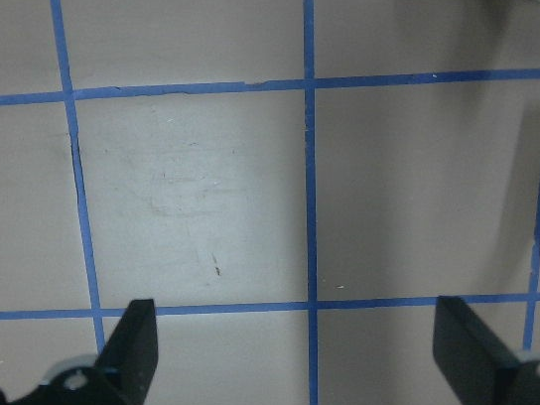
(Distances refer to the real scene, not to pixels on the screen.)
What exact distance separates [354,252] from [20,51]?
15.49 inches

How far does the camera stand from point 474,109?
46.3 cm

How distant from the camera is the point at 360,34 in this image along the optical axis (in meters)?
0.45

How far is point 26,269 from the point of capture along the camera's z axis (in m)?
0.50

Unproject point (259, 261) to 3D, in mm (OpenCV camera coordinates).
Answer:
(-11, 63, 500)

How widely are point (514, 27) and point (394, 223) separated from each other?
222mm

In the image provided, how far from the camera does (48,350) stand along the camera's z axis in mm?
523

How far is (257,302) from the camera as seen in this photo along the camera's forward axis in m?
0.51

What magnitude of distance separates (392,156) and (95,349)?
0.39 metres

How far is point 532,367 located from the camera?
4.06 inches

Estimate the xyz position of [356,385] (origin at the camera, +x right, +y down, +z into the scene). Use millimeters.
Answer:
(100, 210, 538)

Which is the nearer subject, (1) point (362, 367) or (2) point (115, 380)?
(2) point (115, 380)

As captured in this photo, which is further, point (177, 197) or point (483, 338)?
point (177, 197)

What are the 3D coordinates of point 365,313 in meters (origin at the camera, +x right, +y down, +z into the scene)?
(0.105, 0.122, 0.516)

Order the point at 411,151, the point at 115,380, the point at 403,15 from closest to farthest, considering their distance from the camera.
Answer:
the point at 115,380, the point at 403,15, the point at 411,151

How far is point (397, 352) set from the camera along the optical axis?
1.732 feet

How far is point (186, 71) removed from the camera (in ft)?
1.48

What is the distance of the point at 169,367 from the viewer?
0.53m

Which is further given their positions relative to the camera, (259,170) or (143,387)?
(259,170)

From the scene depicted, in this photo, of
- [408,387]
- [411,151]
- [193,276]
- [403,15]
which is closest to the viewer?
[403,15]

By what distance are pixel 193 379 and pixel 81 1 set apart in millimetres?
417

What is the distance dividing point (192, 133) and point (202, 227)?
10.0cm

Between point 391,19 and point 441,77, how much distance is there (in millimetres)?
75
